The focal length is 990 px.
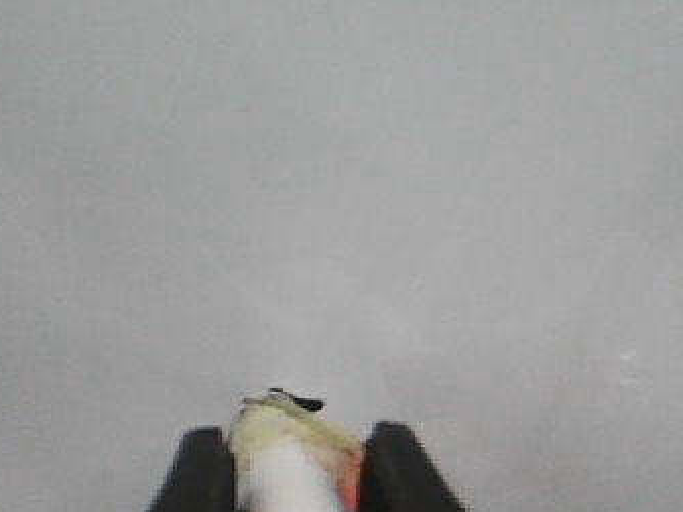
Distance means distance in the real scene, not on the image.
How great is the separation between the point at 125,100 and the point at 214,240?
42mm

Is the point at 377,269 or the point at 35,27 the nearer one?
the point at 377,269

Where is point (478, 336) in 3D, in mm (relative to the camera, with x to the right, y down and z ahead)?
(25, 15, 183)

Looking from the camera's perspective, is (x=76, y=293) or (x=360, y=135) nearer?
(x=360, y=135)

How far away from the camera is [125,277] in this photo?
232 millimetres

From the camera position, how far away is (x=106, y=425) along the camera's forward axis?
0.242 metres

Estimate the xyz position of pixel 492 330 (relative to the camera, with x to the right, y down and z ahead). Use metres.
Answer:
(0.027, 0.013, 0.181)

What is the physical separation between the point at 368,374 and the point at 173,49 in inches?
3.35

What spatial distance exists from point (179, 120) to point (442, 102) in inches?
2.58

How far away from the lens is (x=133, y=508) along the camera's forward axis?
0.783 ft

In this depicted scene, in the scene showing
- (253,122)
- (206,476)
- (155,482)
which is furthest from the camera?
(155,482)

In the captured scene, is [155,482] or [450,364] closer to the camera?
[450,364]

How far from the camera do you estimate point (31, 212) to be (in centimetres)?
25.1

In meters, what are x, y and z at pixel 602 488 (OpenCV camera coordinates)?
(0.044, 0.039, 0.172)

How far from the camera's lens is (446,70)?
0.183 m

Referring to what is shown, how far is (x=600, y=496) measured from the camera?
17.3 centimetres

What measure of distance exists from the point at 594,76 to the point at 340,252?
0.195ft

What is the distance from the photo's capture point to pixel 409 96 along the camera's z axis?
0.187m

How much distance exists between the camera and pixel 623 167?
16.8 centimetres

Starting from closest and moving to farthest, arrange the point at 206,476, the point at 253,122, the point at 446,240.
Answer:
1. the point at 206,476
2. the point at 446,240
3. the point at 253,122

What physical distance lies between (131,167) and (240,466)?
0.119 m

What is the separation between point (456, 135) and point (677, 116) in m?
0.038

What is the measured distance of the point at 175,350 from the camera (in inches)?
8.84
